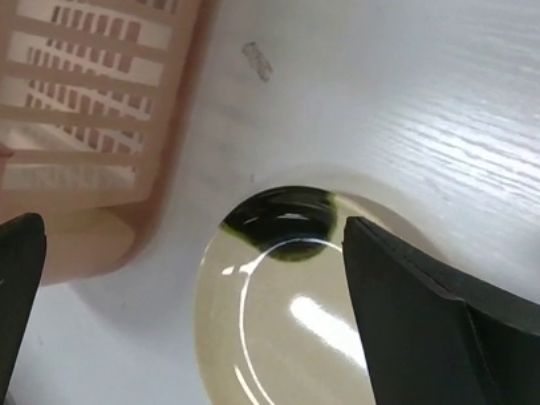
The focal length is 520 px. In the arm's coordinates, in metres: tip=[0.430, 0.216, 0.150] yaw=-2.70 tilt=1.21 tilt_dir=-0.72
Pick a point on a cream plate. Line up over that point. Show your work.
Cream plate: pixel (308, 351)
Where the gripper would land: (403, 234)
Error right in the picture ≈ -0.054 m
Error up in the picture ≈ -0.058 m
Picture right, in the arm's axes = (cos(yaw), sin(yaw)) = (cos(-2.70), sin(-2.70)) = (-0.904, -0.427)
Picture up, in the arm's axes = (-sin(yaw), cos(yaw)) = (0.427, -0.904)
Move = error right · picture right + error up · picture up = -0.054 · (-0.904, -0.427) + (-0.058) · (0.427, -0.904) = (0.024, 0.075) m
New position = tip + move = (0.430, 0.216) + (0.024, 0.075) = (0.454, 0.291) m
Distance to move = √(0.024² + 0.075²) = 0.079 m
Lined up to begin with (within 0.02 m)? 0.079 ≥ 0.02, so no
